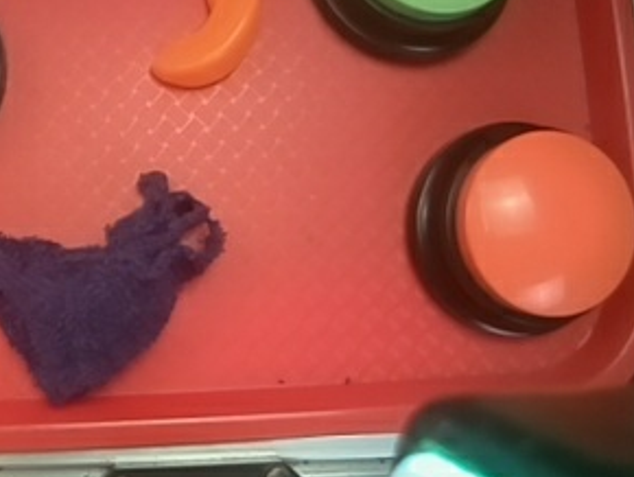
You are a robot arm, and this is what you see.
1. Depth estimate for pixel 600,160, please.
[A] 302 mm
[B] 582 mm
A
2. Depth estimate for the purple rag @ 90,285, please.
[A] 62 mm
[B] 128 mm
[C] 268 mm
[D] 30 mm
C
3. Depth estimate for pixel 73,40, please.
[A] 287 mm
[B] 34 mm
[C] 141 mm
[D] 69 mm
A
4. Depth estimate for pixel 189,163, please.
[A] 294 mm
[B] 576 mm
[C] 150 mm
A
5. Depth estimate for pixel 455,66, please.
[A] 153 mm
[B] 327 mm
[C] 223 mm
B
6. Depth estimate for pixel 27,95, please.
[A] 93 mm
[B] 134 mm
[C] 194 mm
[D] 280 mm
D
